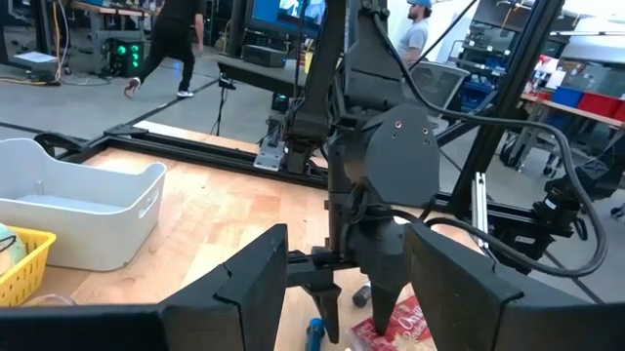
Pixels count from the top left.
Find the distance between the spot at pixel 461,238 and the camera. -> 60.0 cm
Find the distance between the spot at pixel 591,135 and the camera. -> 359.0 cm
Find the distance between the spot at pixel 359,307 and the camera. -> 38.1 cm
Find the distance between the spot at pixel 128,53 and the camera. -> 387.2 cm
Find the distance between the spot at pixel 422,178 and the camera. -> 23.3 cm
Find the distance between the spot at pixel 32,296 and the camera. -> 30.0 cm
